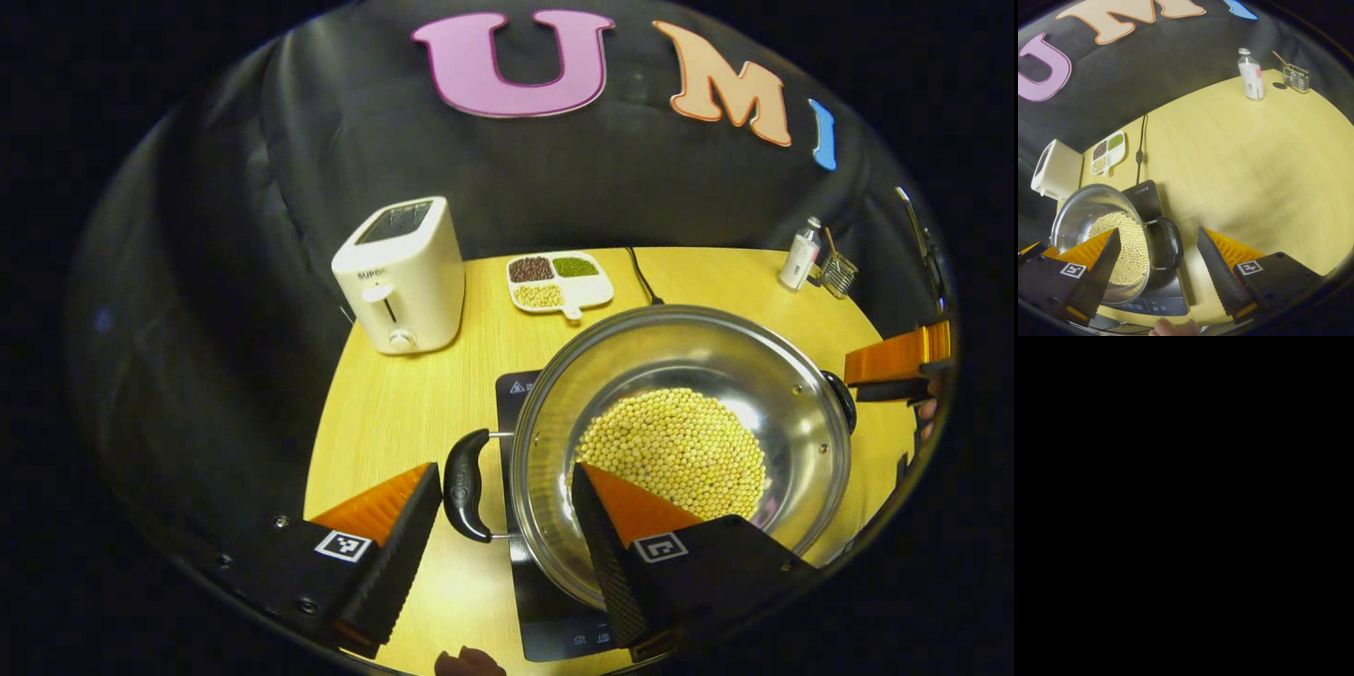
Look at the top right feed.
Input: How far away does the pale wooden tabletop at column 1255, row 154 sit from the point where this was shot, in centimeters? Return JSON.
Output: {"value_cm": 30.2}
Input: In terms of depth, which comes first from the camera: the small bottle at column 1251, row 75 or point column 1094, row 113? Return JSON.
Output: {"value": "small bottle at column 1251, row 75"}
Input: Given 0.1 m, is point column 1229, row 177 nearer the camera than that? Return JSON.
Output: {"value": false}
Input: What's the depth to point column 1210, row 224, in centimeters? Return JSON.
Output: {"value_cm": 25.9}
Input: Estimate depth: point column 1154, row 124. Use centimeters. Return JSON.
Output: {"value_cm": 46.6}
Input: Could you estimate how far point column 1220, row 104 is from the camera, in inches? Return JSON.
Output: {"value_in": 16.4}
